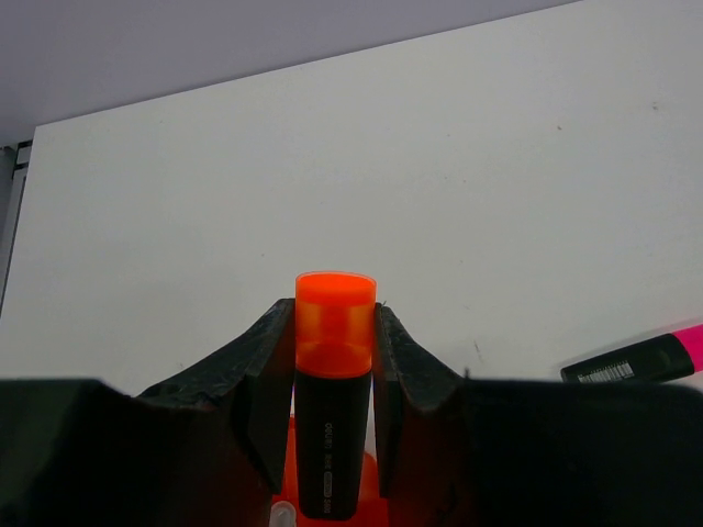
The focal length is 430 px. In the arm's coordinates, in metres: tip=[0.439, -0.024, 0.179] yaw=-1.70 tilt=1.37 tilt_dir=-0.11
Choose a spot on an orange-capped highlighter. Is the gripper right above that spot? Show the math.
Orange-capped highlighter: pixel (335, 302)
Spot straight below the gripper: (333, 315)
Gap right in the picture ≈ 0.004 m
Gap up in the picture ≈ -0.005 m (as if seen from straight overhead; perspective puts the point's pixel above the landing spot)
Picture right, in the arm's axes = (cos(yaw), sin(yaw)) = (cos(-1.70), sin(-1.70)) = (-0.129, -0.992)
Picture up, in the arm's axes = (-sin(yaw), cos(yaw)) = (0.992, -0.129)
Move = gap right · picture right + gap up · picture up = 0.004 · (-0.129, -0.992) + (-0.005) · (0.992, -0.129) = (-0.005, -0.003) m
New position = tip + move = (0.439, -0.024) + (-0.005, -0.003) = (0.434, -0.027) m
Length of the move = √((-0.005)² + (-0.003)²) = 0.006 m
Lined up (within 0.02 m)? 0.006 < 0.02, so yes
